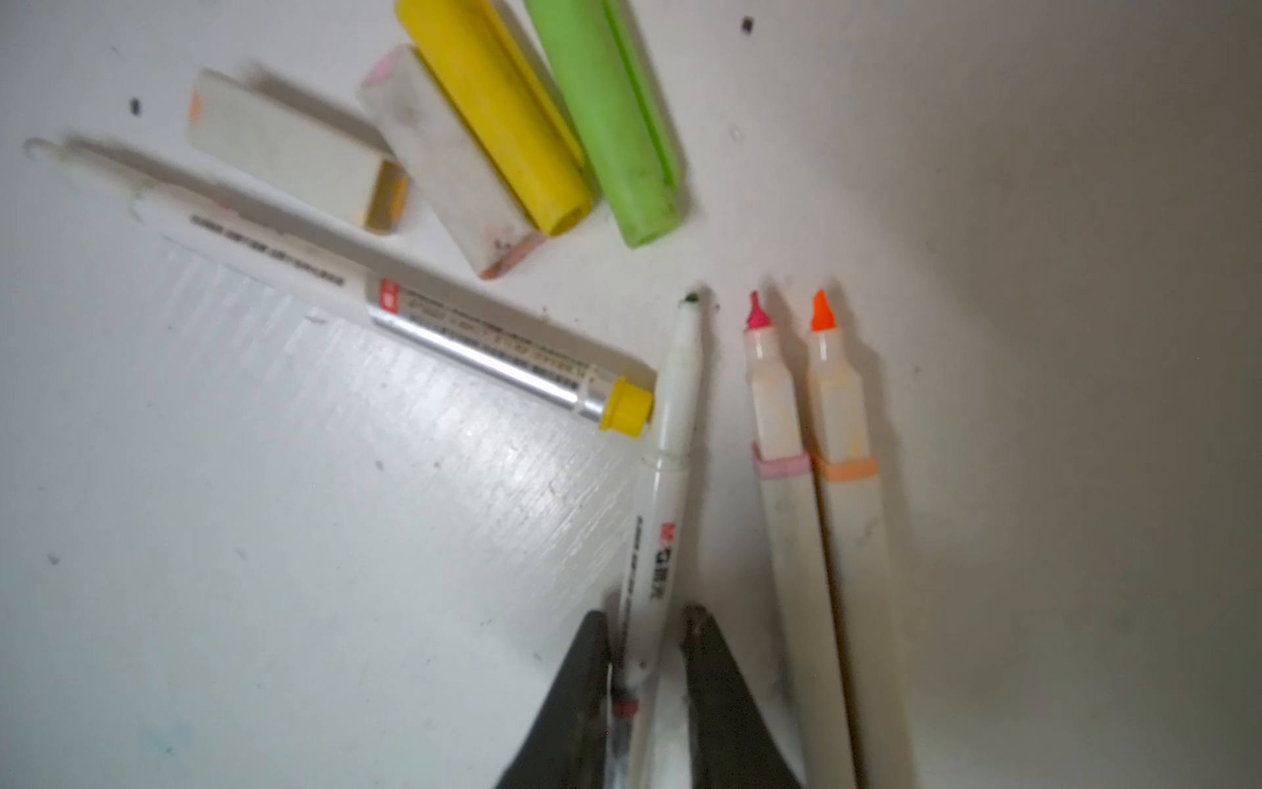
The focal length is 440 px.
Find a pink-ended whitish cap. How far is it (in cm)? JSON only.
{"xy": [444, 156], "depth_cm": 7.7}
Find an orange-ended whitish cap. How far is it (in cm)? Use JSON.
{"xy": [286, 150], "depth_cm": 7.9}
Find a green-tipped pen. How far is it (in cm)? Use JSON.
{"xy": [672, 438], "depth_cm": 8.2}
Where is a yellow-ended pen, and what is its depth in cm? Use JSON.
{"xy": [409, 321], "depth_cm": 8.2}
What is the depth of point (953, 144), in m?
0.079
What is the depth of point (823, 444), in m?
0.079
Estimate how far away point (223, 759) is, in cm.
11.1
